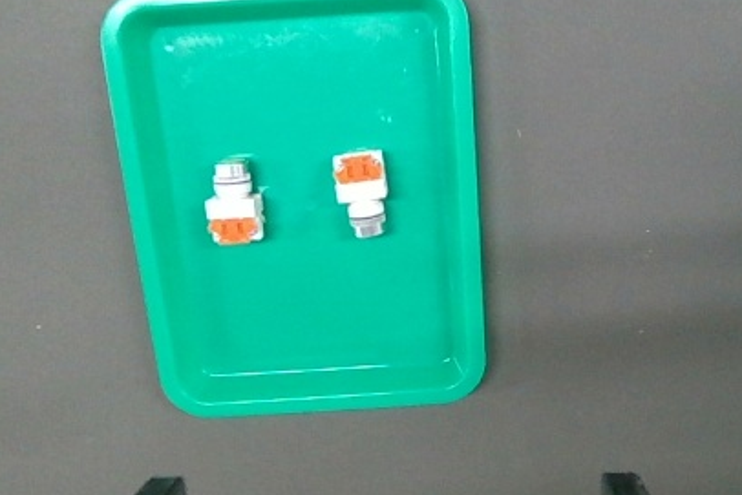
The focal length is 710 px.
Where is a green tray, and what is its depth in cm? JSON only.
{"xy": [280, 73], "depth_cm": 53.6}
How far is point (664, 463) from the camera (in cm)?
62.8
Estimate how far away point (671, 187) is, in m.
0.56
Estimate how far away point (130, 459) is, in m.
0.62
